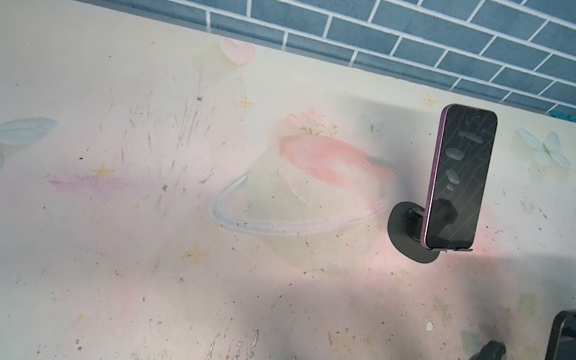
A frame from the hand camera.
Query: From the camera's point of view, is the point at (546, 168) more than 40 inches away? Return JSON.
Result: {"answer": false}
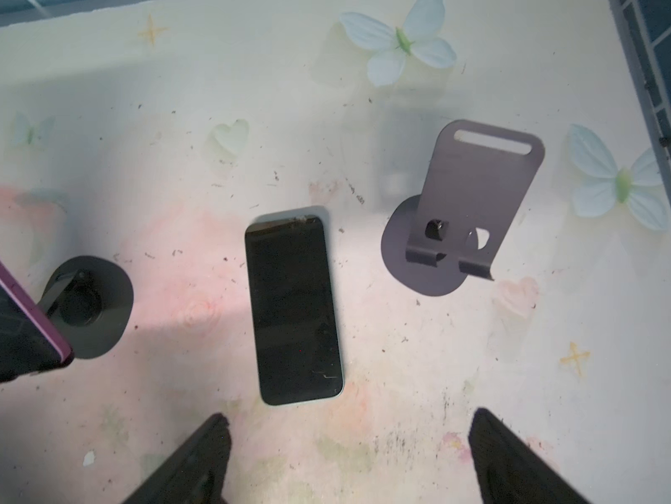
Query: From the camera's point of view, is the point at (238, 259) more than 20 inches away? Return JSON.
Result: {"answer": false}
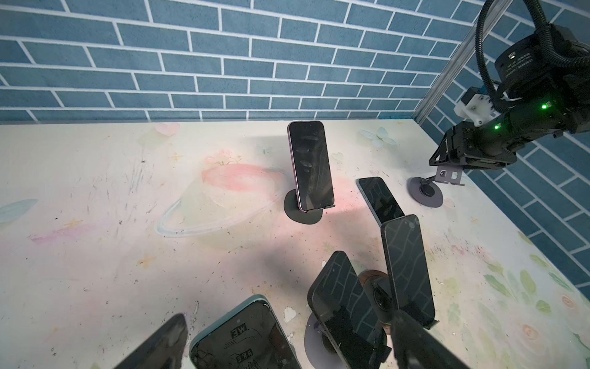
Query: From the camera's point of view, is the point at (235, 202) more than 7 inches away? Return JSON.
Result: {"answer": true}
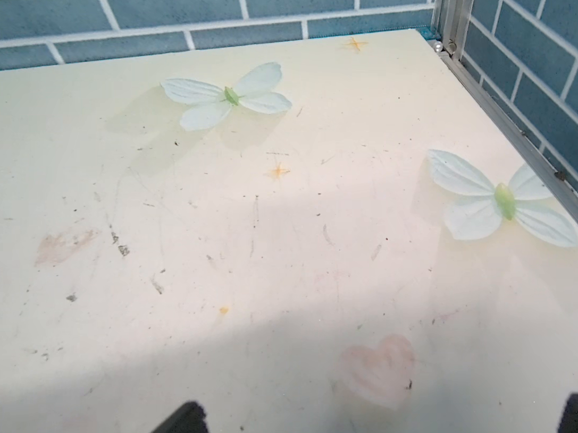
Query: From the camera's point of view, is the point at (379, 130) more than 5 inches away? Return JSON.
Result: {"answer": true}
